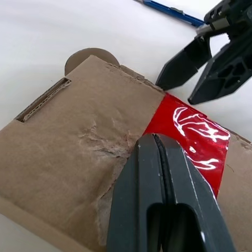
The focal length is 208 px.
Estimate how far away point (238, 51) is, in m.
0.14
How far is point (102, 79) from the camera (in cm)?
12.5
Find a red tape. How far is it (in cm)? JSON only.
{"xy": [196, 136], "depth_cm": 11.8}
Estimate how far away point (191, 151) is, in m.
0.11
